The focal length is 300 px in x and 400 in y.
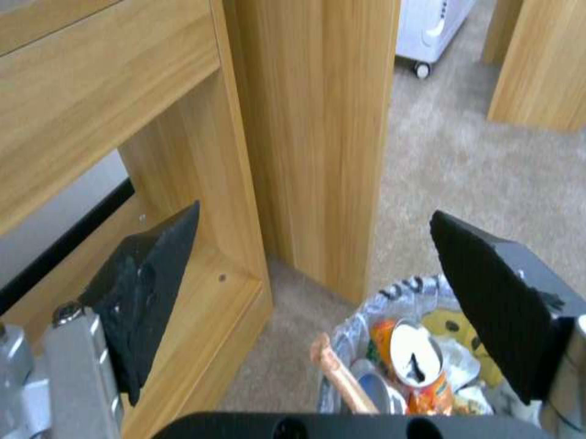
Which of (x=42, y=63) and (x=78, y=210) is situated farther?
(x=78, y=210)

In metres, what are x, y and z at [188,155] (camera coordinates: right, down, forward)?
(-0.171, -0.087, 0.495)

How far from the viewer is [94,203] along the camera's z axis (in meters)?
0.810

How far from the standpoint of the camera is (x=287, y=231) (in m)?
0.631

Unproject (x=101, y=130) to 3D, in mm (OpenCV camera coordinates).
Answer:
(-169, -64, 263)

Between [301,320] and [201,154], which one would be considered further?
[301,320]

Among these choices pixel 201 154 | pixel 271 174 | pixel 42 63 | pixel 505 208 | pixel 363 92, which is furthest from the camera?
pixel 505 208

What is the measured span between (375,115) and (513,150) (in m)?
0.742

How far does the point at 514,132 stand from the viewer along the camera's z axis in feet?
3.061

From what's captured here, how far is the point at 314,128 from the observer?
18.12 inches

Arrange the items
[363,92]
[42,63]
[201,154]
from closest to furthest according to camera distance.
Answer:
[42,63]
[363,92]
[201,154]

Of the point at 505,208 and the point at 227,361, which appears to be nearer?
the point at 227,361

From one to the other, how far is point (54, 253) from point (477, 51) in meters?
1.641

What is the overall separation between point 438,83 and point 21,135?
4.176 ft

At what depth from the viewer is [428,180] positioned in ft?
2.818

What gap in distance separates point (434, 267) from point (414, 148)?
36.7 cm

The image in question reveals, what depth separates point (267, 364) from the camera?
55.1 cm

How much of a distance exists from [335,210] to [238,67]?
0.242m

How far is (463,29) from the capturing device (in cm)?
142.9

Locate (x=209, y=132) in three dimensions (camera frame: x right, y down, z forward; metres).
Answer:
(-0.118, -0.101, 0.434)

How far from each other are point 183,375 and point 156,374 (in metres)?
0.044

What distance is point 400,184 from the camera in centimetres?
86.5

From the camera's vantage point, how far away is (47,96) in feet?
0.749
